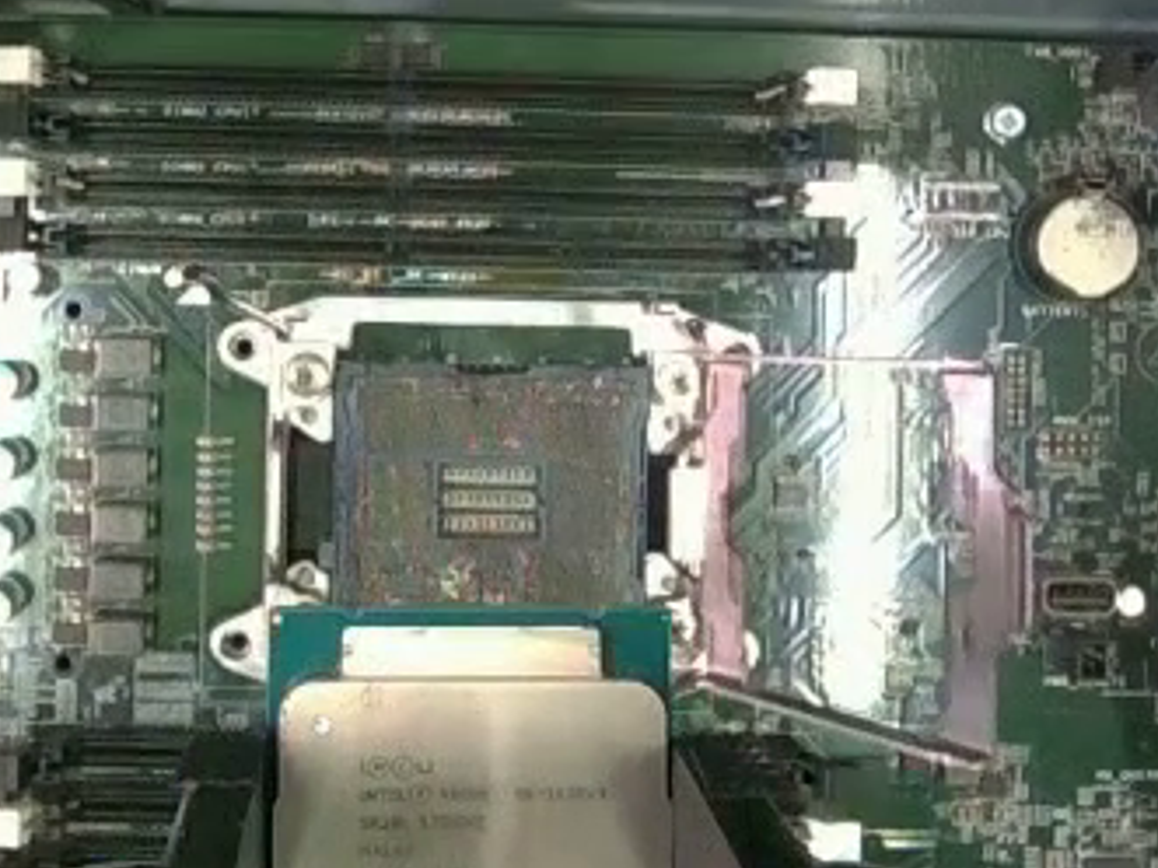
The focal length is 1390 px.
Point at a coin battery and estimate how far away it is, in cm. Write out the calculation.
Pixel: (1086, 239)
Endpoints: (1019, 245), (1142, 245)
Apparent span = 1142 - 1019 = 123 px
Real span: about 2.3 cm
Depth = focal length * real span / apparent span = 1390 * 2.3 / 123 = 26.0 cm
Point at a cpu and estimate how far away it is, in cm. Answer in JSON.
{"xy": [470, 824], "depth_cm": 14.5}
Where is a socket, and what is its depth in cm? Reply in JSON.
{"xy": [470, 474], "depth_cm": 26.1}
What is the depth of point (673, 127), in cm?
26.5
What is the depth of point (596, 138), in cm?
26.5
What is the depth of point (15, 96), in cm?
25.2
